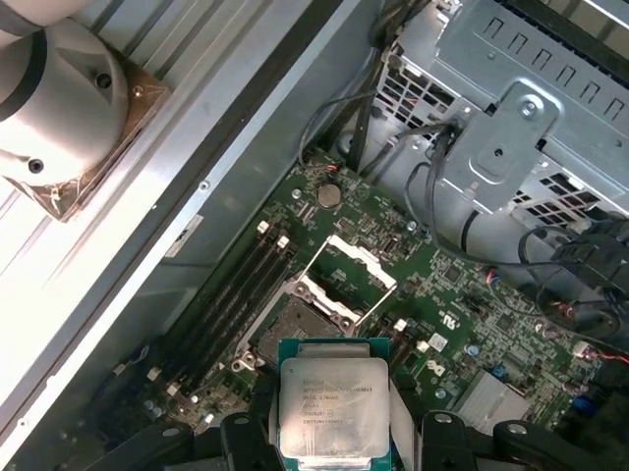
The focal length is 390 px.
the spot at <300, 161> z distance from camera:
313 mm
farther of the spot at <176, 178> and the spot at <550, 174>:
the spot at <550, 174>
dist the spot at <176, 178> to the spot at <404, 243>:
205 mm
distance from camera to the spot at <420, 193>:
346 mm
the spot at <300, 161> distance from the spot at <420, 193>:
112 mm
camera depth of the spot at <576, 399>:
315 mm
the spot at <404, 243> distance to camera:
329 mm
camera-to-spot at <358, 315> distance:
315 mm
